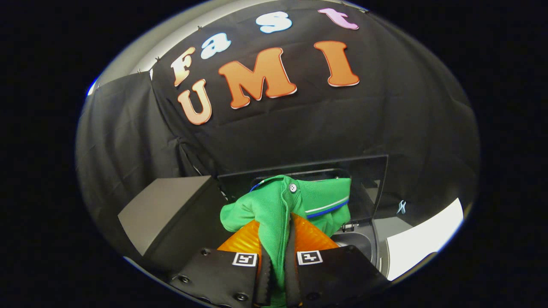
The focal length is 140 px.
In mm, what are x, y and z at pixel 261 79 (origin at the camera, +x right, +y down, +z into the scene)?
(-81, -469, 606)

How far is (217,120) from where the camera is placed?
832 millimetres

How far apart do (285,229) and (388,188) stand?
1.038m

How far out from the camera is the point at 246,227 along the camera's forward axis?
10.6 centimetres

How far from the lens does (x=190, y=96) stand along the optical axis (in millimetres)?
777

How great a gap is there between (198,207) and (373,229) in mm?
504

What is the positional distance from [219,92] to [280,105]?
396 mm

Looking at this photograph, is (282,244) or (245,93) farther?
(245,93)

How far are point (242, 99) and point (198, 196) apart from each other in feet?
2.047

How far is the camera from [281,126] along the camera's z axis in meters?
0.730

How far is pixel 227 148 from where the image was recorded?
945 mm

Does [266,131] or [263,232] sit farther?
[266,131]

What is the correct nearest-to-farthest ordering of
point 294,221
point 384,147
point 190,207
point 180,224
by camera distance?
1. point 294,221
2. point 180,224
3. point 190,207
4. point 384,147

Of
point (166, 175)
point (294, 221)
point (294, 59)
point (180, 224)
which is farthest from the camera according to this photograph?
point (166, 175)

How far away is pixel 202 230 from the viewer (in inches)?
11.86

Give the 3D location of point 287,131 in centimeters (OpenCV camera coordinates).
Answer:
(5.5, -17.3, 73.6)

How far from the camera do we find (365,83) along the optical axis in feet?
1.569

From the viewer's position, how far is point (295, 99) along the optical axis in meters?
0.625

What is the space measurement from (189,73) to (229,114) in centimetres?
55.1

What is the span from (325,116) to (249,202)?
635 mm

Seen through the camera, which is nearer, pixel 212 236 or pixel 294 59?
pixel 212 236

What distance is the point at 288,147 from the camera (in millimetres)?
792

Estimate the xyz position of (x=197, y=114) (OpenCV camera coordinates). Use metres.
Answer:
(-0.581, -0.378, 0.852)
